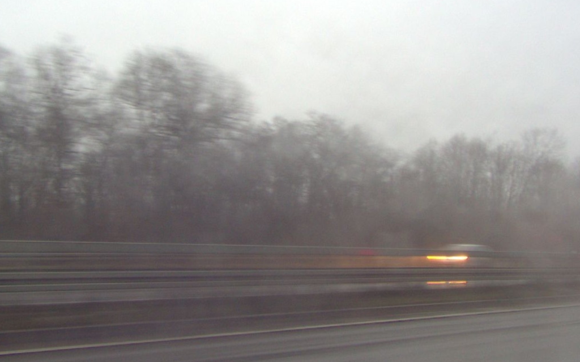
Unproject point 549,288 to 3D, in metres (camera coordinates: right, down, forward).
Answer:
(7.93, 3.28, 18.66)

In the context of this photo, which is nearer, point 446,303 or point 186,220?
point 446,303

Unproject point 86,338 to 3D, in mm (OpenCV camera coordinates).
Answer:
(-3159, 2349, 8176)

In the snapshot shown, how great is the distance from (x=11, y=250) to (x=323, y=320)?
5781 millimetres

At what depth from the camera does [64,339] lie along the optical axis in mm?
7800

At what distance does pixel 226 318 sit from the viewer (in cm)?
1012

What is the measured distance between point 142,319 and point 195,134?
32806 mm

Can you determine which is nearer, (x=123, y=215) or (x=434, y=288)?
(x=434, y=288)

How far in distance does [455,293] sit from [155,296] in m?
8.44

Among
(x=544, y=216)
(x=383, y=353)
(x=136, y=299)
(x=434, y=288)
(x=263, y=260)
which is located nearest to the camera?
(x=383, y=353)

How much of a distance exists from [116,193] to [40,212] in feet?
32.0

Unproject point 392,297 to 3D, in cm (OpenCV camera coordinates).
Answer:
(238, 266, 1359)

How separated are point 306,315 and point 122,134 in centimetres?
2704

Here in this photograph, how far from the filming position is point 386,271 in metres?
14.4

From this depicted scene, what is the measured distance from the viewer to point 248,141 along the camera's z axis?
41930 mm

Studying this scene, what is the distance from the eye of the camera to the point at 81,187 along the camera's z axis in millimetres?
40682

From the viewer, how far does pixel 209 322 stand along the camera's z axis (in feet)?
32.4

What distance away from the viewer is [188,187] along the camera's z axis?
35.6 m

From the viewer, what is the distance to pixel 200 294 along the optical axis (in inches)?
438

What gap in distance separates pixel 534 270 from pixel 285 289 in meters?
10.5

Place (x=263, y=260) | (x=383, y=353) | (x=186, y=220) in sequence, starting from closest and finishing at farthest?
(x=383, y=353) → (x=263, y=260) → (x=186, y=220)

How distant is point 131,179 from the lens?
42.8m

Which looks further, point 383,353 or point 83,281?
point 83,281
